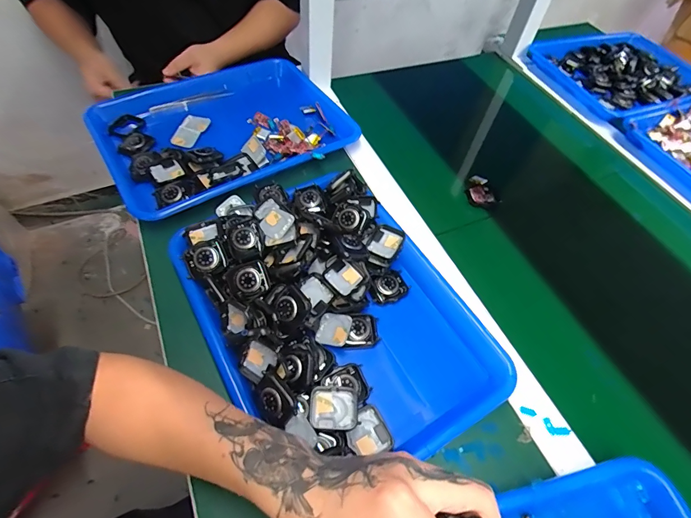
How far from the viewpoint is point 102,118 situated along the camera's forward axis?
0.544m

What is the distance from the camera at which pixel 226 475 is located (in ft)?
0.853

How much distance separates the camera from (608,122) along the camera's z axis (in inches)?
25.43

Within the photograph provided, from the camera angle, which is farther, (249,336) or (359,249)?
(359,249)

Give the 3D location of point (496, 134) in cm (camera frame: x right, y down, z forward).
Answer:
(34.9, -28.8, 86.1)

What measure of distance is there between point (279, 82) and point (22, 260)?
1.062 m

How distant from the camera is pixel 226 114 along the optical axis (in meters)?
0.619

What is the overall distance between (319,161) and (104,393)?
38.3 cm

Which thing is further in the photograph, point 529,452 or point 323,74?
point 323,74

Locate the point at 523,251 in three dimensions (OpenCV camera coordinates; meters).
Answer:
(0.448, -0.019, 0.936)

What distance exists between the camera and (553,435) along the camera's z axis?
35.8 cm

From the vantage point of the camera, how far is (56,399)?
0.284 metres

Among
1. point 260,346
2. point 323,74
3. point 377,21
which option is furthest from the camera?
point 377,21

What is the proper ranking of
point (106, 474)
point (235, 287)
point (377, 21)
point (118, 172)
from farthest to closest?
point (377, 21)
point (106, 474)
point (118, 172)
point (235, 287)

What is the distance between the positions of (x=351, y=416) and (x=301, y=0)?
1.840 ft

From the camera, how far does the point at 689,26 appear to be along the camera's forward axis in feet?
4.570

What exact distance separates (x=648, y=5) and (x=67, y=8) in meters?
2.195

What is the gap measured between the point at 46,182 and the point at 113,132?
913mm

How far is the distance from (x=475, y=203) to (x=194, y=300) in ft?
1.263

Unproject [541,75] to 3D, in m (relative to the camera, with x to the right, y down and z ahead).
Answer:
(0.383, -0.358, 0.728)

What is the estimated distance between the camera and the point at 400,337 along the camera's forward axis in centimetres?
40.6

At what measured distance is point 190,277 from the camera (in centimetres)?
39.1

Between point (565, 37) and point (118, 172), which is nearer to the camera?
point (118, 172)
